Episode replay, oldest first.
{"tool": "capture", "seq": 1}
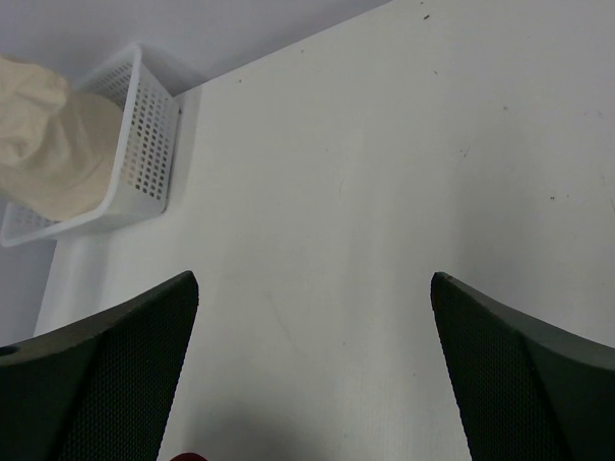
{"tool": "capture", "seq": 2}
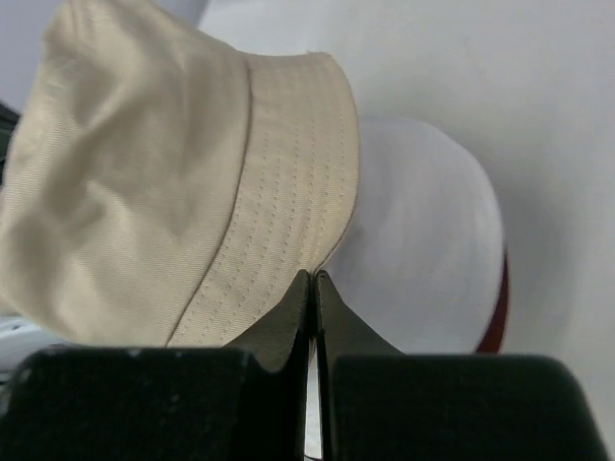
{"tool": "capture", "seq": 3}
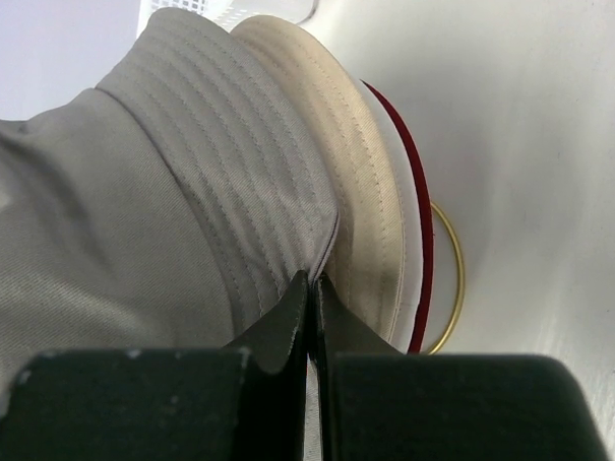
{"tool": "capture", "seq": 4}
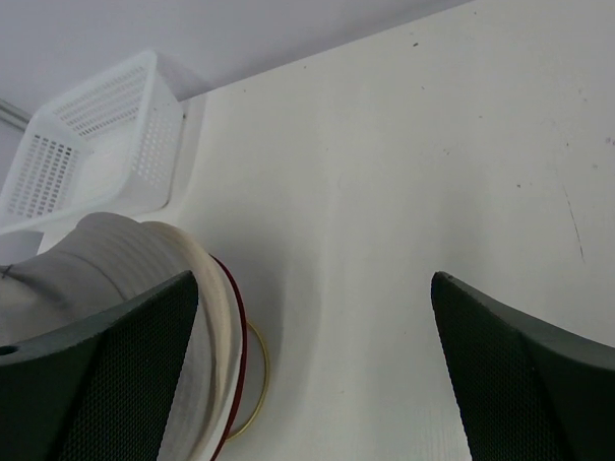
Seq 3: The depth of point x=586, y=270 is 20.1 cm.
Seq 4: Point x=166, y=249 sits 32.3 cm from the camera.
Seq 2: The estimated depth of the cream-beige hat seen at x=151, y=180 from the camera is 17.6 cm.
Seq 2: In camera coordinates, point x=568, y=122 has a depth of 32.1 cm.
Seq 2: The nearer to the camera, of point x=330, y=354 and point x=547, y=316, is point x=330, y=354.
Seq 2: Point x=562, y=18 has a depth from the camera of 34.5 cm.
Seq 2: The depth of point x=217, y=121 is 18.2 cm.
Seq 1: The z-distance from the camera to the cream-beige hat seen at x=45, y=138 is 53.6 cm.
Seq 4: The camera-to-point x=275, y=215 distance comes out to 50.6 cm.
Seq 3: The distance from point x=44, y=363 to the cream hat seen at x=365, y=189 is 11.8 cm.
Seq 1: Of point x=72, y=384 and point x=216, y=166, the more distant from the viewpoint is point x=216, y=166.
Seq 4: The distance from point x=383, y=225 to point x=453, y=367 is 30.6 cm.
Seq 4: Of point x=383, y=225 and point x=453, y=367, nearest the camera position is point x=453, y=367.
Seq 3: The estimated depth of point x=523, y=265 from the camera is 22.7 cm.
